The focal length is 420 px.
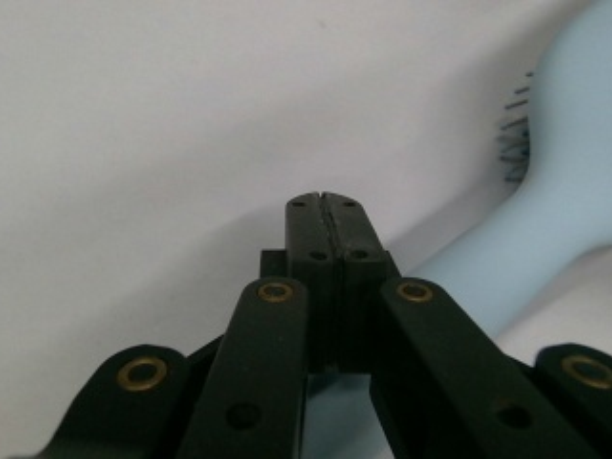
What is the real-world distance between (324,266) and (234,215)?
51 millimetres

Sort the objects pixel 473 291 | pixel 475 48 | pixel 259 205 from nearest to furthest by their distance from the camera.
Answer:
pixel 473 291
pixel 259 205
pixel 475 48

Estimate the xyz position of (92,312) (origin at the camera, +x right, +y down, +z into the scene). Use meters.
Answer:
(-0.059, 0.023, 0.113)

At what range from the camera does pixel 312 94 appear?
138 mm

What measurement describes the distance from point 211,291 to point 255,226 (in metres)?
0.02

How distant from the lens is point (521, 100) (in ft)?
0.47

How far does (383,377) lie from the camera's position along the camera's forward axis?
0.250 ft

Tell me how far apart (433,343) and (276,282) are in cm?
3.0

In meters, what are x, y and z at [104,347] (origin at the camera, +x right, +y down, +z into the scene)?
(-0.055, 0.032, 0.111)

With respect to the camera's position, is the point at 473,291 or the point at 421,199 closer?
the point at 473,291

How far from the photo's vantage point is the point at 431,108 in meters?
0.14

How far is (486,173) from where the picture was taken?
0.14 metres

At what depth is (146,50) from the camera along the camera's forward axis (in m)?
0.14

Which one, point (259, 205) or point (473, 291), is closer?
point (473, 291)

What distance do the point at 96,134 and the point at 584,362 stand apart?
0.441 feet

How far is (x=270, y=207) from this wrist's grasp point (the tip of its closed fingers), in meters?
0.02

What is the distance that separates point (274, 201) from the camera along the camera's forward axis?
126mm

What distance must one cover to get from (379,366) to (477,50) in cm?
12.2

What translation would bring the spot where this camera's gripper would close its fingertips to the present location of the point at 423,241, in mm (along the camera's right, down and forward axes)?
(29, 2, 15)

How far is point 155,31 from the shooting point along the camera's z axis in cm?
13.9

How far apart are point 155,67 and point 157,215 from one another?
2.02 inches

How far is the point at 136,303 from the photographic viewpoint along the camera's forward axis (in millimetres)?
115

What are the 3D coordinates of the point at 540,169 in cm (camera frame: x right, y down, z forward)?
(5.8, -1.5, 10.5)

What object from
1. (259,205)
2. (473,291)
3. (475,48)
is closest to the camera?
(473,291)

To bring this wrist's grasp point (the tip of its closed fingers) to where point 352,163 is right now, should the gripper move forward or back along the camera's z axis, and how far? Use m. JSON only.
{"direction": "forward", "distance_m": 0.020}

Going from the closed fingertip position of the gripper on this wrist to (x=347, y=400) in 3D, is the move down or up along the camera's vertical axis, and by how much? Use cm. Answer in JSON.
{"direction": "down", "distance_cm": 3.4}

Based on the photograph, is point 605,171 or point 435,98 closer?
point 605,171
